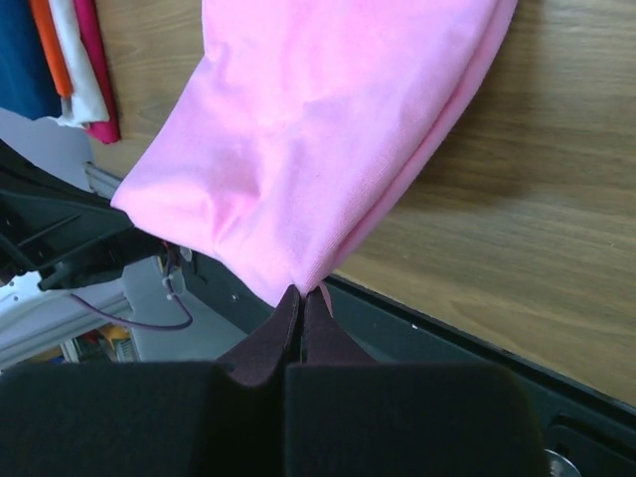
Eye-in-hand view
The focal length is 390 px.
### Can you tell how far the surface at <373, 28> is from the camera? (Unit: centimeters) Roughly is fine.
21 centimetres

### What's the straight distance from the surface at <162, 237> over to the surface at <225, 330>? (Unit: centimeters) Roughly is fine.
28 centimetres

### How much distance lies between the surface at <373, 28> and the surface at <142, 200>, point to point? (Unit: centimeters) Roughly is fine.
19 centimetres

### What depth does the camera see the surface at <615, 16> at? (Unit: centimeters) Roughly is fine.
15 centimetres

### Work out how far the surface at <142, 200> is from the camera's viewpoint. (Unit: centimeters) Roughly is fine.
27 centimetres

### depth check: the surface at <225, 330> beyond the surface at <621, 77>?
yes

